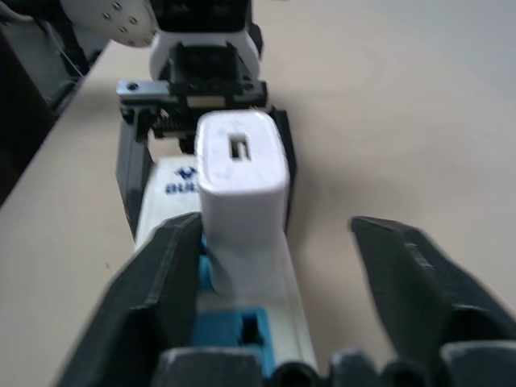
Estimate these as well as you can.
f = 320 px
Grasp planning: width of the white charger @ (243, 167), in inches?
I'd say 1.0 inches.
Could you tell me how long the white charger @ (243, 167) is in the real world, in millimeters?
That's around 66 millimeters.
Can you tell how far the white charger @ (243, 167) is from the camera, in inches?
About 3.8 inches.
